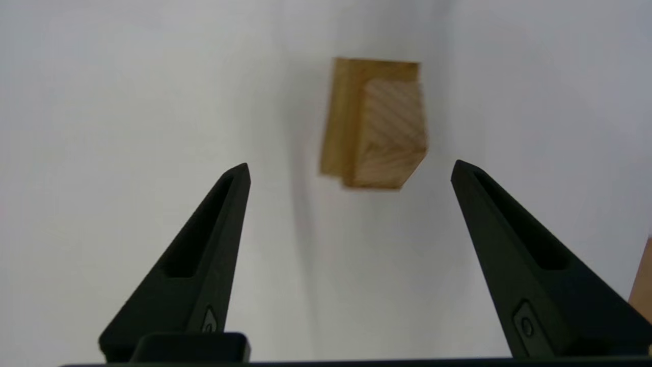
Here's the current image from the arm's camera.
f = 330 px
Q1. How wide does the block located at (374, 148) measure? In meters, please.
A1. roughly 0.048 meters

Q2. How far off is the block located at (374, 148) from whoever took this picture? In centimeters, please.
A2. roughly 14.7 centimeters

